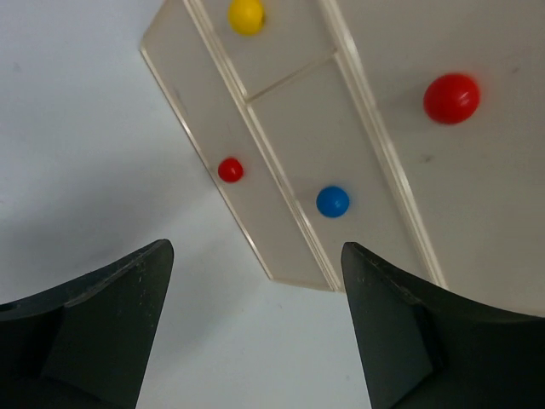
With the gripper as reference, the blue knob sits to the right.
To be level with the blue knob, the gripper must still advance 4.4 cm.
